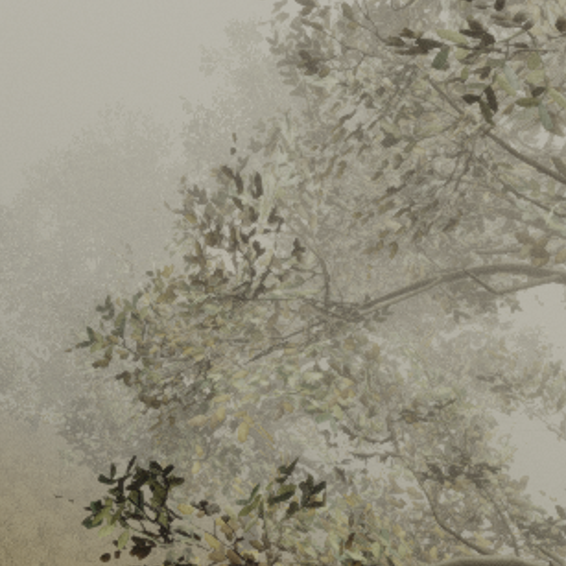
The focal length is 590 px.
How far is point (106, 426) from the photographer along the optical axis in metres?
20.1

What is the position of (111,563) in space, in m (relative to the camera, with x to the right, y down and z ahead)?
(-4.05, 6.34, 13.78)

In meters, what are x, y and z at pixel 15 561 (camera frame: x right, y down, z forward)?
(-5.52, 5.60, 11.92)

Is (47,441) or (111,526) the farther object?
(47,441)

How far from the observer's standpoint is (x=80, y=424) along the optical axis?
18153 millimetres

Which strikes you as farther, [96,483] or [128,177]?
[128,177]

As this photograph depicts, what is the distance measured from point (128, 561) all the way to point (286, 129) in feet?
41.6

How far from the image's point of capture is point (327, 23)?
7.23m

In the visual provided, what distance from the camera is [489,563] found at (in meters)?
6.23

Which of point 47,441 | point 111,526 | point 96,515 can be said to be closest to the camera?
point 96,515

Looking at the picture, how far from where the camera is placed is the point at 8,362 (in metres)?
25.0

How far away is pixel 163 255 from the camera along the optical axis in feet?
105

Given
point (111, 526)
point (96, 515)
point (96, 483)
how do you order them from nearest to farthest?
point (96, 515) < point (111, 526) < point (96, 483)

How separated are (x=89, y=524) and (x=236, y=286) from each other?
7.98ft

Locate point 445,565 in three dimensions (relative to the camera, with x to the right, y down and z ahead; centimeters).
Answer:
(144, 261, 618)

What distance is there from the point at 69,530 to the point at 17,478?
3.74 meters

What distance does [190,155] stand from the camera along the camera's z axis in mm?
21850

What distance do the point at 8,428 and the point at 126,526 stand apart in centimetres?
2577

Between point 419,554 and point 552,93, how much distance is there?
958 centimetres

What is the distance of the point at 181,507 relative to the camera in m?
5.50

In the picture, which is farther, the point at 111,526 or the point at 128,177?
the point at 128,177

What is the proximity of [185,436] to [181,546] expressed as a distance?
6.94 m

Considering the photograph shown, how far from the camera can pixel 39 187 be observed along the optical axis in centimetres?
3228
